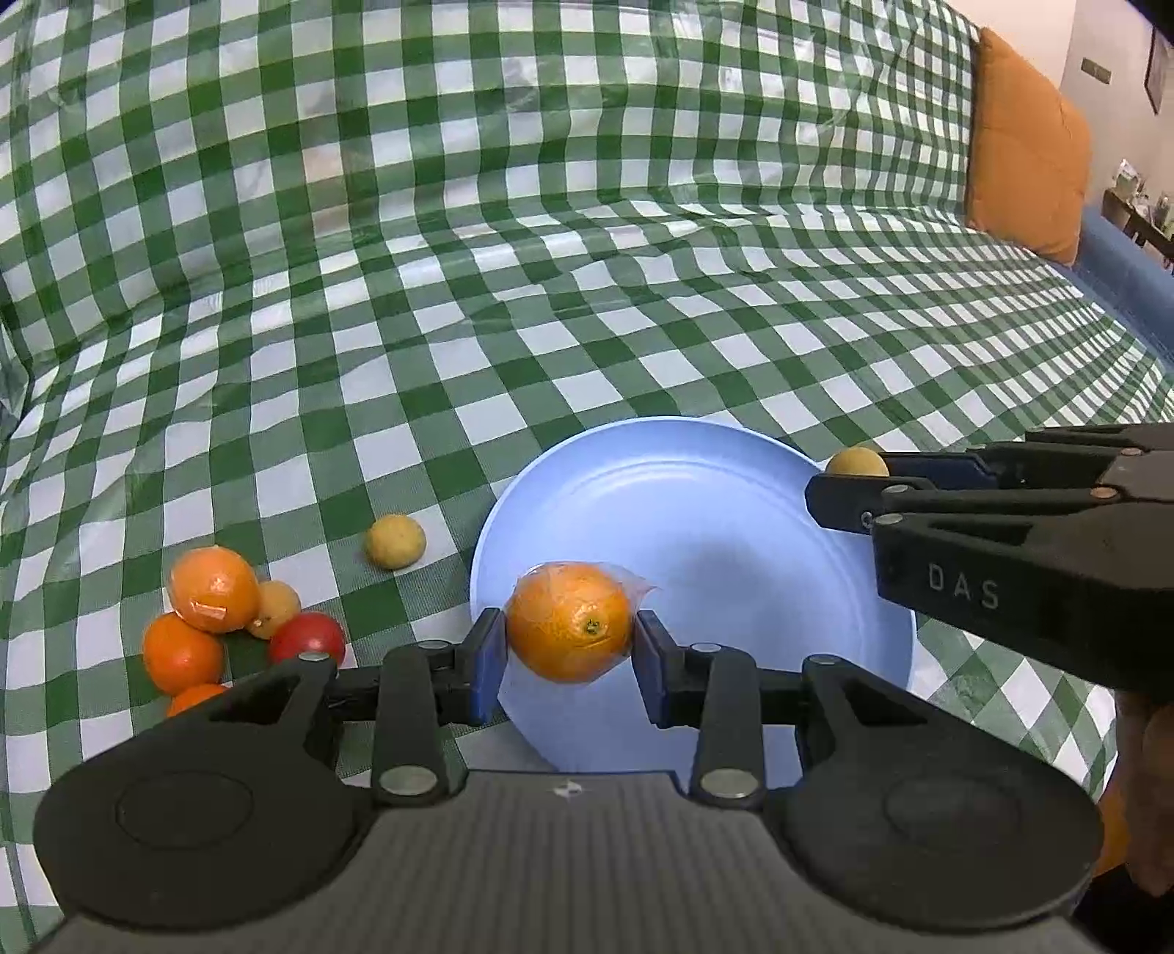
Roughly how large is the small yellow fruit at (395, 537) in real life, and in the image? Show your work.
Physical span: about 2.6 cm
Opposite edges: (395, 514), (395, 569)
Span in the image = 569 - 514 = 55 px
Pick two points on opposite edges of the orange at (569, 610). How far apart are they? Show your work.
Physical span: about 3.4 cm
Opposite edges: (569, 563), (569, 682)
Span in the image = 682 - 563 = 119 px
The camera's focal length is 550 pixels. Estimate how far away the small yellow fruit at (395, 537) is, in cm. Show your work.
Depth = focal length * physical span / span in the image = 550 * 2.6 / 55 = 26.0 cm
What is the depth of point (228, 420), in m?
0.295
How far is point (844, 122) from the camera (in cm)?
54.3
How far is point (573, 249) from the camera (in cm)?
43.6
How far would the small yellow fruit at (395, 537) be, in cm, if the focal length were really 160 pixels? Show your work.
Depth = focal length * physical span / span in the image = 160 * 2.6 / 55 = 7.6 cm
